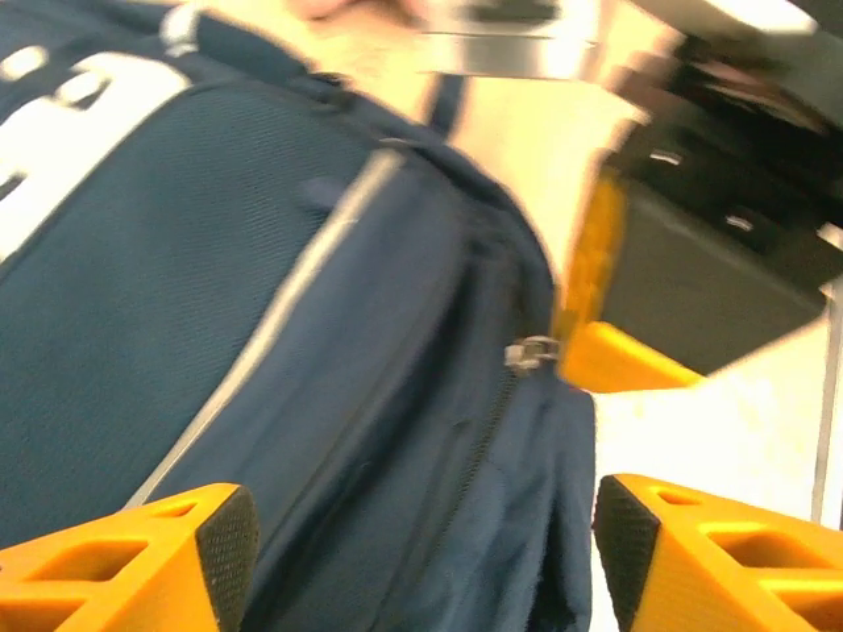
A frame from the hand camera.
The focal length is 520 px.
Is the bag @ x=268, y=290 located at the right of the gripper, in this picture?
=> No.
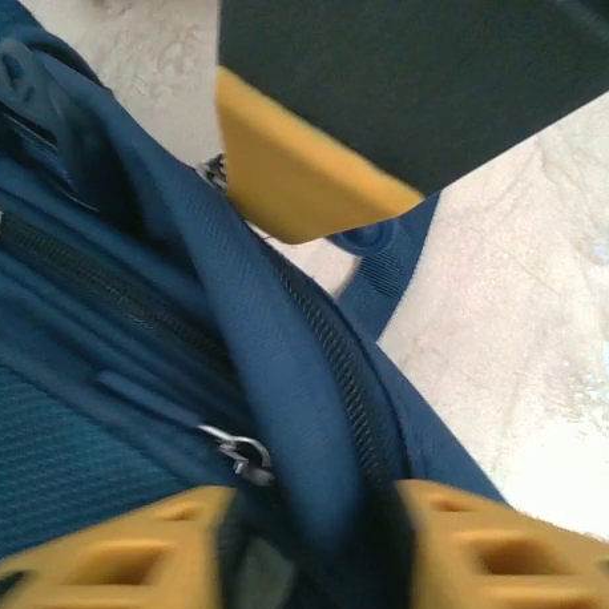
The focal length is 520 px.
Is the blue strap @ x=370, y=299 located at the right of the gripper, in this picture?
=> Yes.
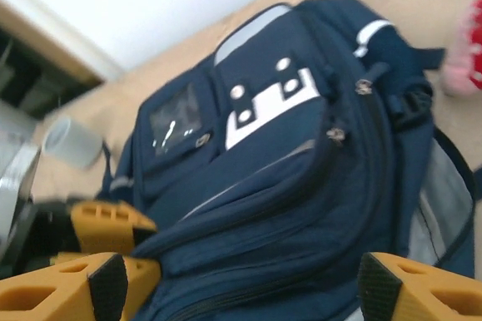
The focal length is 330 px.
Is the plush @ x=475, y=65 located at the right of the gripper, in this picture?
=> Yes.
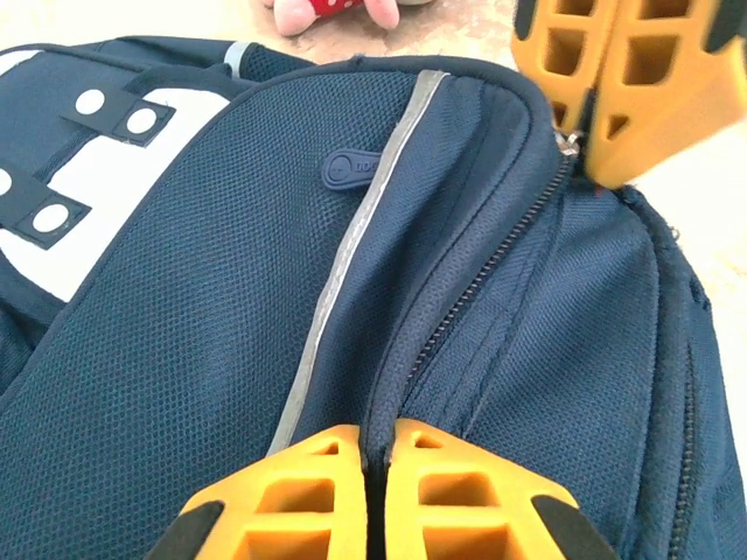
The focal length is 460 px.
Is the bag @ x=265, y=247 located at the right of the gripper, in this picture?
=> No.
